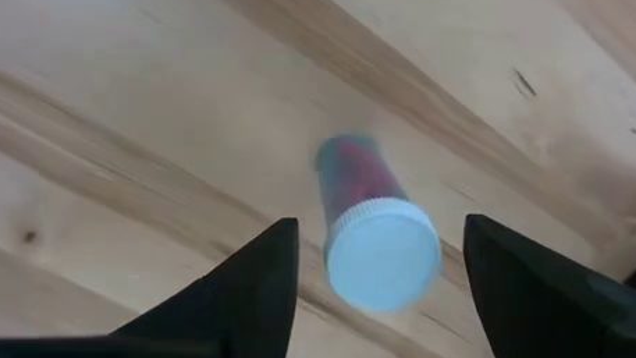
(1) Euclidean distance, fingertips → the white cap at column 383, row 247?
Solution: around 1.8 centimetres
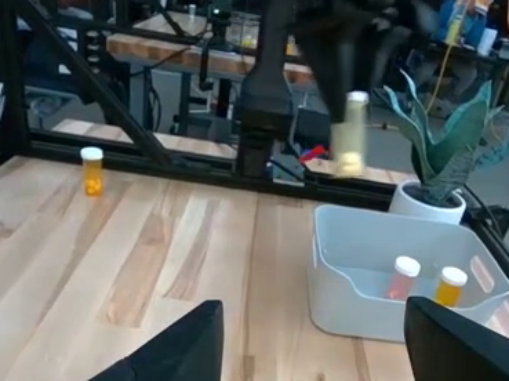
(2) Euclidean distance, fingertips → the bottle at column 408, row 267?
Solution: around 38.2 centimetres
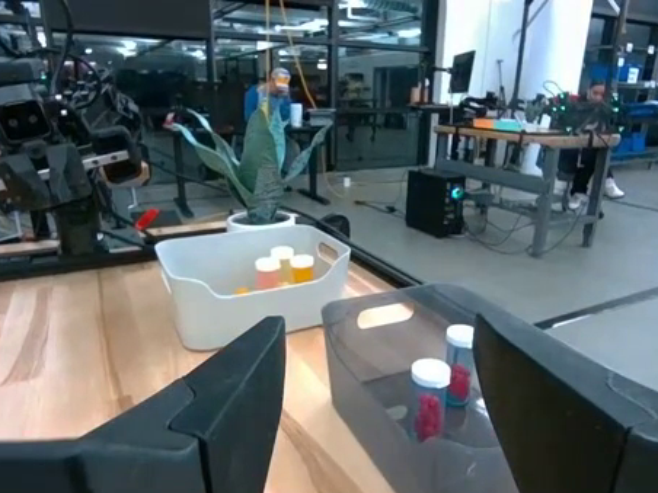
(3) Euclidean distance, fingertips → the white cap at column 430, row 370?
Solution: around 22.1 centimetres
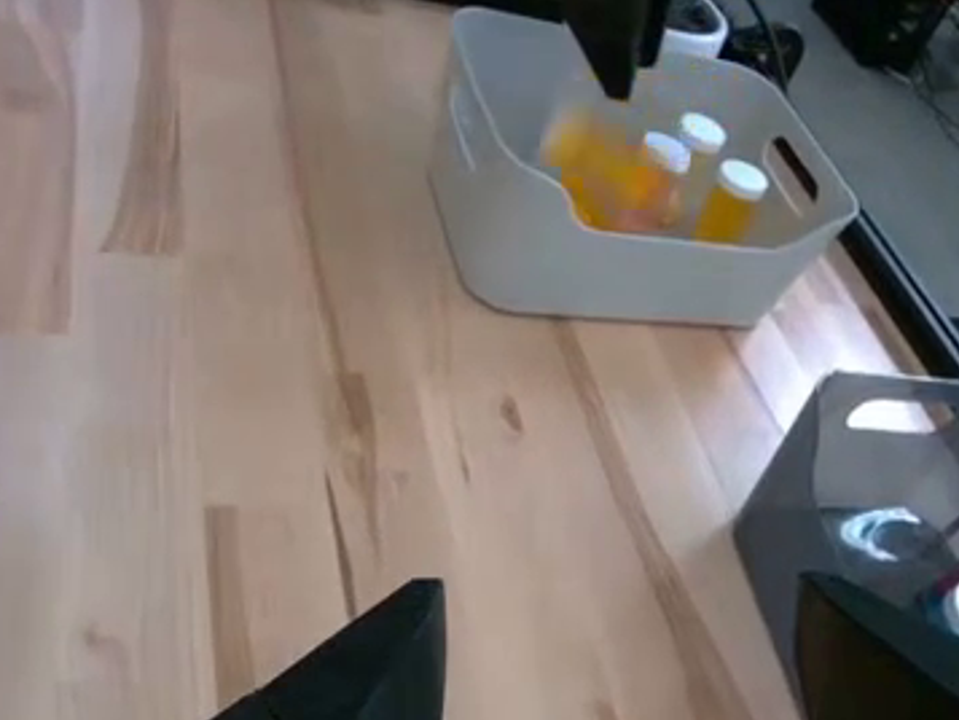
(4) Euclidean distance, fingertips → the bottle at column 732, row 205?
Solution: around 38.6 centimetres
